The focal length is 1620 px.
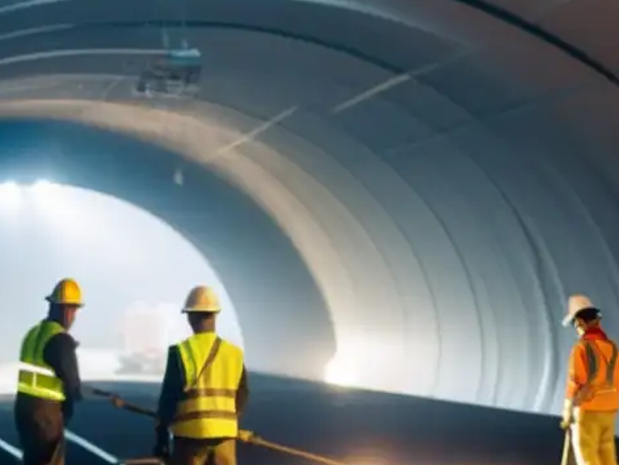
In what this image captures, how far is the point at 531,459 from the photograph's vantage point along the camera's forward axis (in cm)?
1534

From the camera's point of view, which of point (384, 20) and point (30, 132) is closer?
point (384, 20)

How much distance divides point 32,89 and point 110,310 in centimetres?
3299

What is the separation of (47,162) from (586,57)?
48.7 ft

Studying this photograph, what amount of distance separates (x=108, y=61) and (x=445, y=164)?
14.8 feet

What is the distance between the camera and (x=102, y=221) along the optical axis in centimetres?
5465

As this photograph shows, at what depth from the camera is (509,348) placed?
22931 mm

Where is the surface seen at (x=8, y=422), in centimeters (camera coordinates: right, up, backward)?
(-395, -249, -2118)

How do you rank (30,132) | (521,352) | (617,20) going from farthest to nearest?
(30,132), (521,352), (617,20)

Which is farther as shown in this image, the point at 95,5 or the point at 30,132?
the point at 30,132

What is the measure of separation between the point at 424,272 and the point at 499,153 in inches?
227

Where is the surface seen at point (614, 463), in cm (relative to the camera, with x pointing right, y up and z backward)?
(233, -176, -1239)

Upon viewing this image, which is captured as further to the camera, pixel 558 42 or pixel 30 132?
pixel 30 132

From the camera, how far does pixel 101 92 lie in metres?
23.5

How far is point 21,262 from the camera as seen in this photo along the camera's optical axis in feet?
164

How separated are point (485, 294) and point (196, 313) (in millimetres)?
13194

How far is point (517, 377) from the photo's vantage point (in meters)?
22.7

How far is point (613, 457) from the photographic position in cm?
1247

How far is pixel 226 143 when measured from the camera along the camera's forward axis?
26847 millimetres

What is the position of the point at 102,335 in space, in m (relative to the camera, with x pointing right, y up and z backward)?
(-7.19, -3.58, -56.28)

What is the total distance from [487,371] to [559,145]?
6564 mm

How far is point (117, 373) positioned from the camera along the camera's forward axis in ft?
136

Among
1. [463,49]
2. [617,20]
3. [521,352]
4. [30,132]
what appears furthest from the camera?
[30,132]
